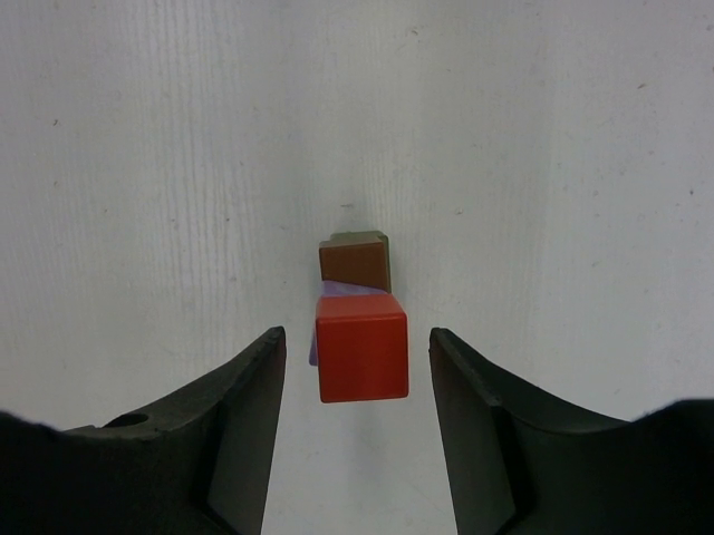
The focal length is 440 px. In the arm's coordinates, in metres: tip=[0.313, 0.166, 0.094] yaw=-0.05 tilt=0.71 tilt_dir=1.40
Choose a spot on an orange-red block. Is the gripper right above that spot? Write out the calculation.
Orange-red block: pixel (362, 357)
Spot straight below the gripper: (361, 327)
Gap right in the image ≈ -0.001 m
Gap up in the image ≈ -0.007 m
Image right, in the arm's axes = (cos(yaw), sin(yaw)) = (cos(-0.05), sin(-0.05)) = (0.999, -0.050)
Image up, in the arm's axes = (-sin(yaw), cos(yaw)) = (0.050, 0.999)
Move = gap right * image right + gap up * image up = -0.001 * (0.999, -0.050) + (-0.007) * (0.050, 0.999) = (-0.001, -0.007) m
Target = tip + move = (0.313, 0.166) + (-0.001, -0.007) = (0.312, 0.159) m
Distance to move = sqrt((-0.001)^2 + (-0.007)^2) = 0.007 m
Lined up (within 0.02 m)? 0.007 < 0.02, so yes
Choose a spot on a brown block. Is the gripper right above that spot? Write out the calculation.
Brown block: pixel (356, 264)
Spot straight below the gripper: (361, 327)
Gap right in the image ≈ 0.002 m
Gap up in the image ≈ 0.013 m
Image right, in the arm's axes = (cos(yaw), sin(yaw)) = (cos(-0.05), sin(-0.05)) = (0.999, -0.050)
Image up, in the arm's axes = (-sin(yaw), cos(yaw)) = (0.050, 0.999)
Move = gap right * image right + gap up * image up = 0.002 * (0.999, -0.050) + 0.013 * (0.050, 0.999) = (0.003, 0.013) m
Target = tip + move = (0.313, 0.166) + (0.003, 0.013) = (0.316, 0.179) m
Distance to move = sqrt(0.003^2 + 0.013^2) = 0.013 m
Lined up (within 0.02 m)? 0.013 < 0.02, so yes
